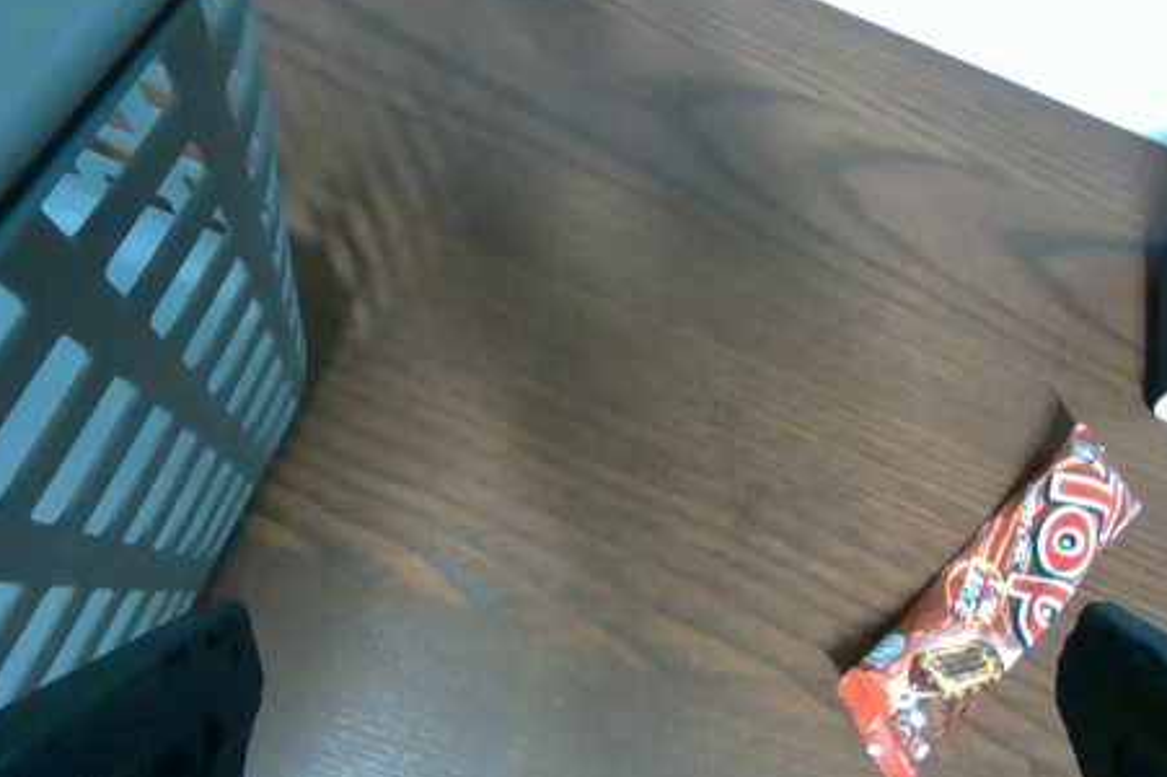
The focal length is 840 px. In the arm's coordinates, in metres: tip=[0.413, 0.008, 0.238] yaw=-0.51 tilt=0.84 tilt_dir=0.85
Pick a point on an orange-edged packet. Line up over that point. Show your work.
Orange-edged packet: pixel (989, 607)
Where the gripper would land: (505, 661)
Offset right in the image ≈ 0.195 m
Offset up in the image ≈ 0.022 m
Image right, in the arm's axes = (cos(yaw), sin(yaw)) = (cos(-0.51), sin(-0.51)) = (0.873, -0.488)
Image up, in the arm's axes = (-sin(yaw), cos(yaw)) = (0.488, 0.873)
Move = offset right × image right + offset up × image up = 0.195 × (0.873, -0.488) + 0.022 × (0.488, 0.873) = (0.181, -0.076) m
Target = tip + move = (0.413, 0.008) + (0.181, -0.076) = (0.594, -0.068) m
Length of the move = √(0.181² + (-0.076)²) = 0.196 m
Lined up before the move (within 0.02 m)? 0.196 ≥ 0.02, so no
